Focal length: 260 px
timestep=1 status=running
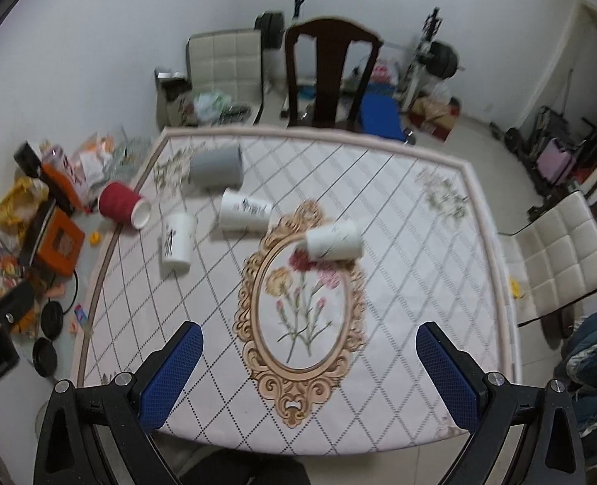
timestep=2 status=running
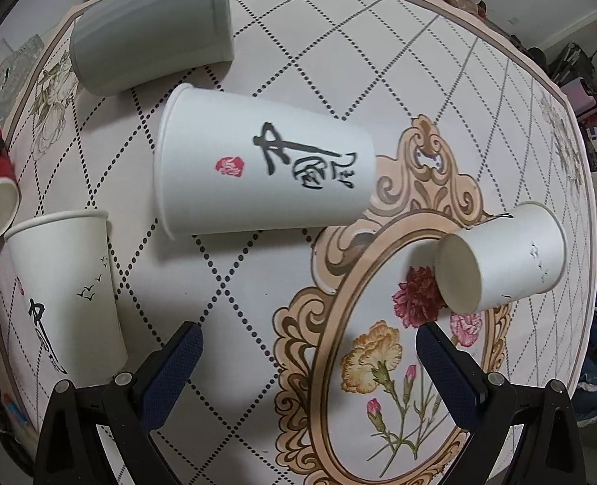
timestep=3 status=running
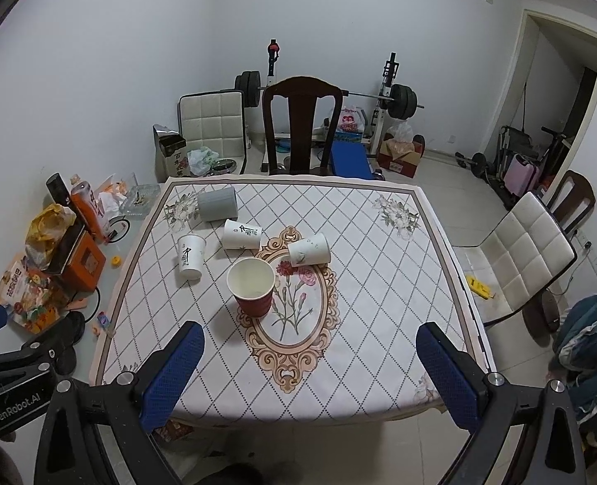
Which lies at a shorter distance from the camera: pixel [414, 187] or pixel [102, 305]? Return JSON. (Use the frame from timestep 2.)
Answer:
{"estimate": "pixel [102, 305]"}
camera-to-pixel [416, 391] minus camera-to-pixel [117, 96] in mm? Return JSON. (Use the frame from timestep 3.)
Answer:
{"estimate_mm": -304}
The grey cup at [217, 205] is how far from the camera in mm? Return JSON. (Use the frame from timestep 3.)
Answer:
{"estimate_mm": 656}
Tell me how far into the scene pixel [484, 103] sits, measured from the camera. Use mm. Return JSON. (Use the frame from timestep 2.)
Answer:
{"estimate_mm": 184}
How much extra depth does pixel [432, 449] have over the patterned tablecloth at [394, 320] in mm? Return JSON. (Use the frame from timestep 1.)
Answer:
{"estimate_mm": 380}
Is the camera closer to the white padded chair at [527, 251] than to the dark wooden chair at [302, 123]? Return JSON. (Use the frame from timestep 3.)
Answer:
{"estimate": true}
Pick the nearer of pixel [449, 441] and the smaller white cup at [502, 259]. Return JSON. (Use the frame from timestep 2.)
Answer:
{"estimate": "smaller white cup at [502, 259]"}
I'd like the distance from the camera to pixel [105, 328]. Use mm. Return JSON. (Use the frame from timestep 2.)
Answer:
{"estimate_mm": 106}
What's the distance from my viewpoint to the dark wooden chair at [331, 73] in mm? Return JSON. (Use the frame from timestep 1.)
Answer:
{"estimate_mm": 1009}
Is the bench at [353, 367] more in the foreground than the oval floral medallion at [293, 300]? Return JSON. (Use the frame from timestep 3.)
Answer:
{"estimate": true}
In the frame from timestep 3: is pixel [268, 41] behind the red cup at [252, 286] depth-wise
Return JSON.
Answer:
{"estimate": true}
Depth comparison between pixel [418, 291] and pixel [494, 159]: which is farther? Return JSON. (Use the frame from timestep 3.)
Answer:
{"estimate": "pixel [494, 159]"}
